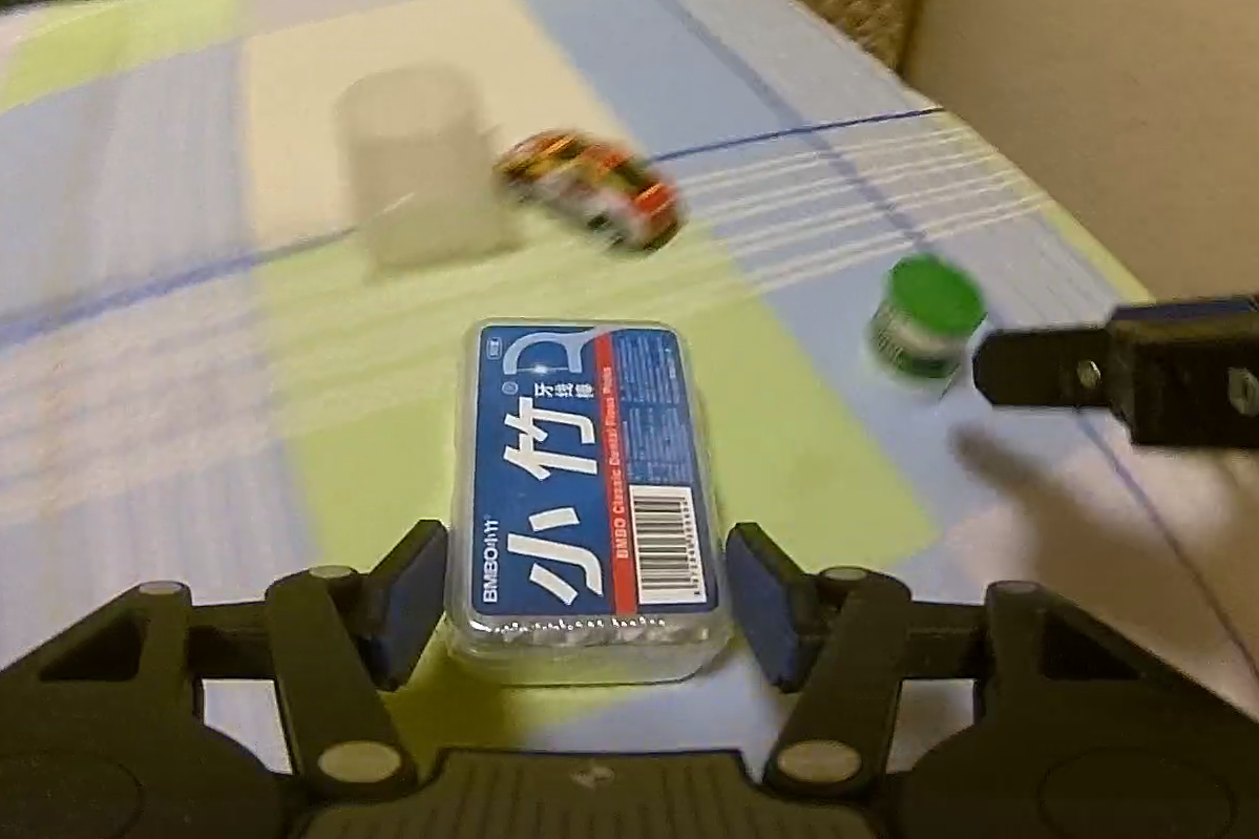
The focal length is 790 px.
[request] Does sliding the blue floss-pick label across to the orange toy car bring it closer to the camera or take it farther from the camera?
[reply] farther
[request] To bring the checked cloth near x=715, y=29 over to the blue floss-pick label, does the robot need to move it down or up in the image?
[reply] down
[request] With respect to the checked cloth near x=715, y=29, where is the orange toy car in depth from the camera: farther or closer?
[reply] closer
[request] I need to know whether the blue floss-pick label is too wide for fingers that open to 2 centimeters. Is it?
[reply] yes
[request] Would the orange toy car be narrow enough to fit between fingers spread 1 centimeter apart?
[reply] no
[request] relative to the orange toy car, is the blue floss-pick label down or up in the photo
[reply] down
